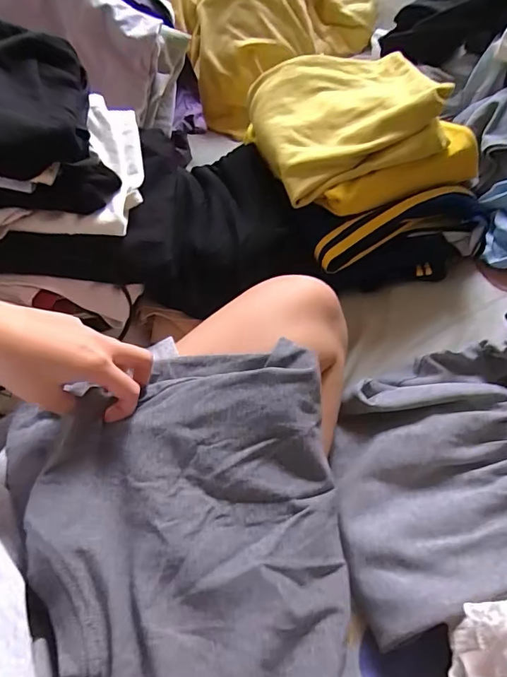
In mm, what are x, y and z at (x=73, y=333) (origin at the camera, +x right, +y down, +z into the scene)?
(-129, -3, 322)

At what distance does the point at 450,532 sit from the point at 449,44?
649mm

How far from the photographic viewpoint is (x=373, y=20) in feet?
2.57

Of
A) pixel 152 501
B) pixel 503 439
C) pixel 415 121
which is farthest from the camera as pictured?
pixel 415 121

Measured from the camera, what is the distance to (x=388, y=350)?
51.5 centimetres

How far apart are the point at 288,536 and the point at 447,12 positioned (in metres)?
0.72

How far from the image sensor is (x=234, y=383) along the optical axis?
349 mm

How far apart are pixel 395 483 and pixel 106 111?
0.48 meters

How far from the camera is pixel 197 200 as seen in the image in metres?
0.54

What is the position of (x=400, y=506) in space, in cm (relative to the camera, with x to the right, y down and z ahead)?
(13.7, 15.6, 41.8)

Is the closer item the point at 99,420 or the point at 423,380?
the point at 99,420

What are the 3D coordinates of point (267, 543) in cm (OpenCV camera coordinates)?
(1.0, 14.6, 32.0)

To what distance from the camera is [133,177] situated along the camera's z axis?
0.45 m

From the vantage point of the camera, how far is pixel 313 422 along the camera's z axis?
0.36 m

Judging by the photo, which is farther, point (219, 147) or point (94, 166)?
point (219, 147)

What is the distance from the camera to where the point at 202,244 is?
50.2 cm

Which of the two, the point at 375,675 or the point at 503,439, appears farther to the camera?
the point at 503,439

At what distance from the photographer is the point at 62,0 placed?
1.634 ft

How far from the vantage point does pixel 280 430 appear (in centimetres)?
34.4

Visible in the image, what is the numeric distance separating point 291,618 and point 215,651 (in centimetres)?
5.2

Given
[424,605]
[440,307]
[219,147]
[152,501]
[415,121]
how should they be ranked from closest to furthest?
1. [152,501]
2. [424,605]
3. [415,121]
4. [440,307]
5. [219,147]

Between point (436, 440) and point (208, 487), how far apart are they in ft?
0.76

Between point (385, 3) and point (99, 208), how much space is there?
694mm
